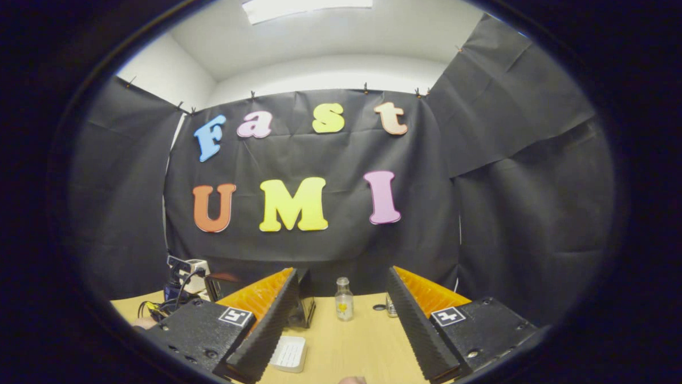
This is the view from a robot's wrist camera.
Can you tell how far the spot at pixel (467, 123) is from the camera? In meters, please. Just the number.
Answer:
0.745
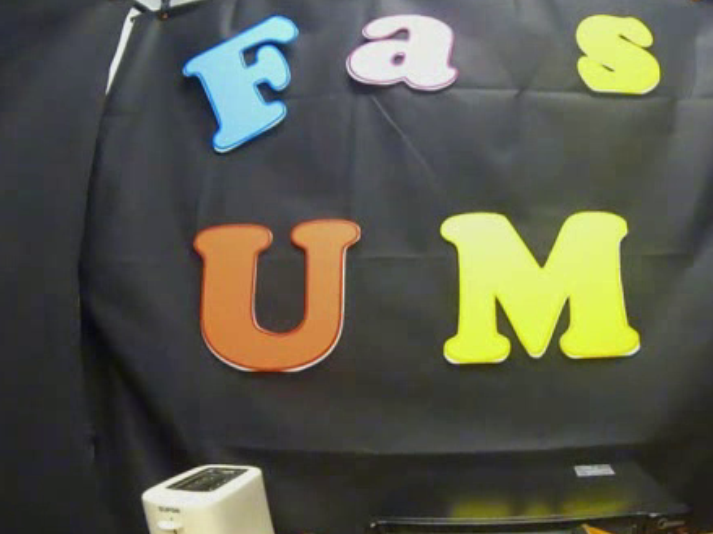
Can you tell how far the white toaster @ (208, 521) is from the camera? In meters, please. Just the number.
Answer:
0.559
